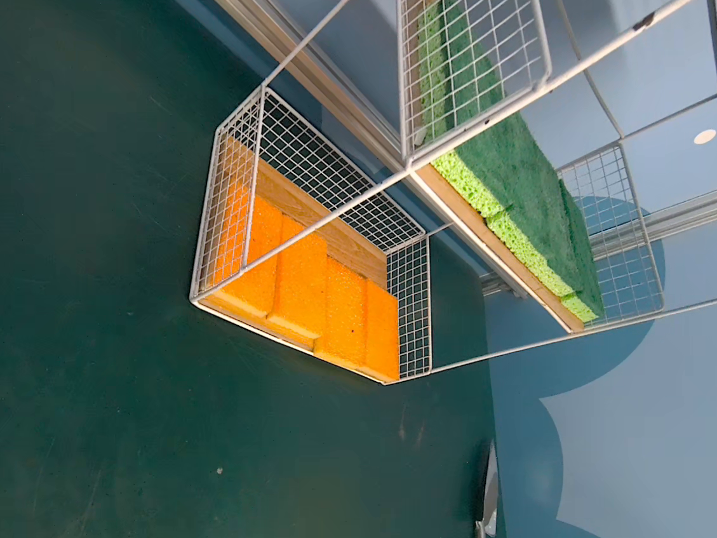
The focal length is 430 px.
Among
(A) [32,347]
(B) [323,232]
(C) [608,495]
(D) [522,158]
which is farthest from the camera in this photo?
(C) [608,495]

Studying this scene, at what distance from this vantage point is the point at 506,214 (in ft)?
0.941

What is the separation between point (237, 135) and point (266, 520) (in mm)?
359

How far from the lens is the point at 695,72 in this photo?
583mm

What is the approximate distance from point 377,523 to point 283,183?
1.298 feet

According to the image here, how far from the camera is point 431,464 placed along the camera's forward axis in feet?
1.987

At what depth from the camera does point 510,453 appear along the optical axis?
0.811 m

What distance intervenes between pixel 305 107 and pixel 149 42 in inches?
7.55

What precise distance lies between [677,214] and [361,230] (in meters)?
0.555

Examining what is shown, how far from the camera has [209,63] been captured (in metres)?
0.490

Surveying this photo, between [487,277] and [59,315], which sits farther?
[487,277]

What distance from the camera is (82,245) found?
0.324m

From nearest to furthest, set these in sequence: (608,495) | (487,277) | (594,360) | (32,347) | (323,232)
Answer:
(32,347) < (323,232) < (608,495) < (594,360) < (487,277)

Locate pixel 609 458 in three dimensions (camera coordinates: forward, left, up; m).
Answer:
(0.726, -0.432, -0.309)

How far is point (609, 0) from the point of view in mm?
514

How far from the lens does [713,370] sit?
70.3 cm

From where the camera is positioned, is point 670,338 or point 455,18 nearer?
point 455,18

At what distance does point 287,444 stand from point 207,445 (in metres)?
0.092

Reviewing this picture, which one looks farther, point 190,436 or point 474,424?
point 474,424

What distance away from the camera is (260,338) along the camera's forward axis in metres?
0.430

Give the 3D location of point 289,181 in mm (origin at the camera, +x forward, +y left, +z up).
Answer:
(520, 84, 92)

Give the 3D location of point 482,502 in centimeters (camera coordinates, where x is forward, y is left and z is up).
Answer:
(67.1, -20.3, -36.2)

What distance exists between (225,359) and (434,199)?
238 millimetres
